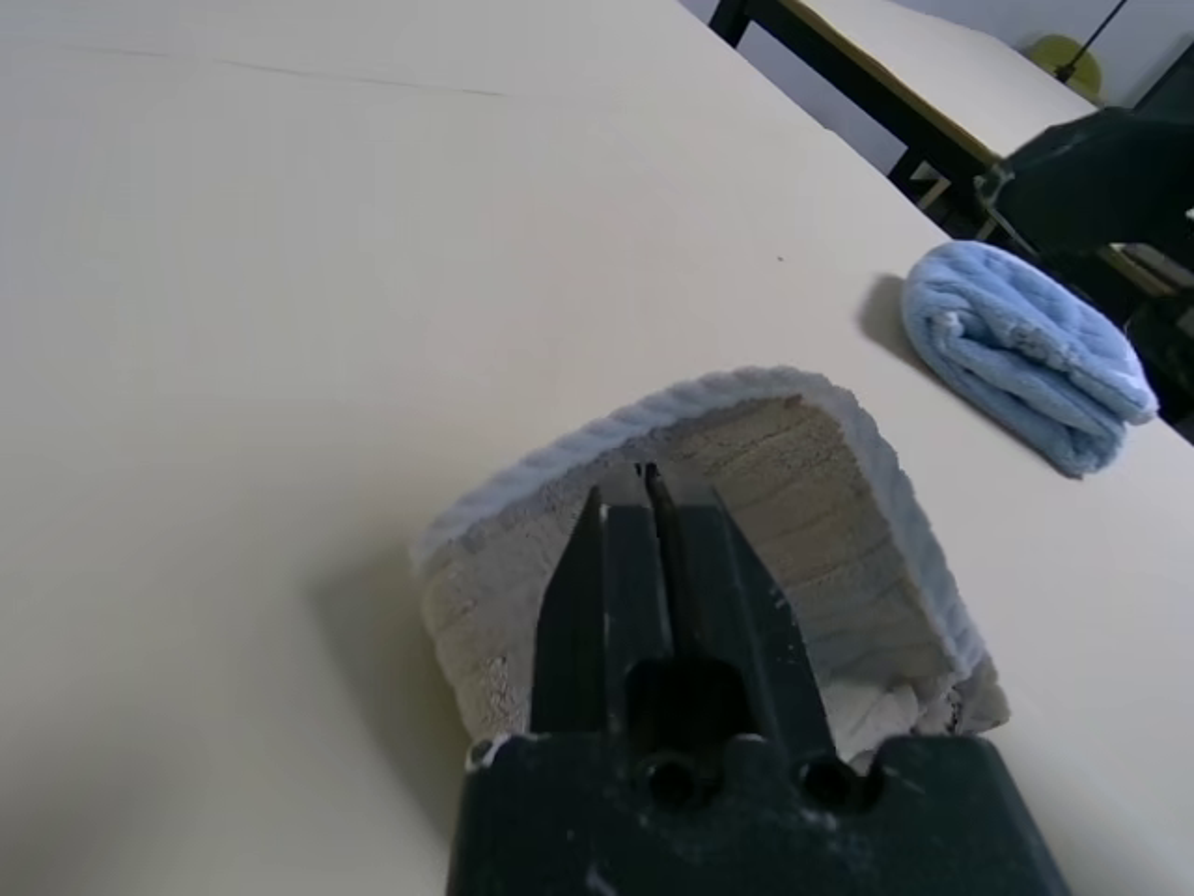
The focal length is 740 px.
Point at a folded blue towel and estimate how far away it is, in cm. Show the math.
Location: (1028, 351)
Edge pixels: (914, 266), (1127, 429)
Size in the image = sqrt((1127 - 914)**2 + (429 - 266)**2) = 268 px
Actual size ~ 15.4 cm
Depth = focal length * actual size / size in the image = 740 * 15.4 / 268 = 42.5 cm
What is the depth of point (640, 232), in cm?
40.9
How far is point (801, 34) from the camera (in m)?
1.375
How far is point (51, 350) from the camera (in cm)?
22.1
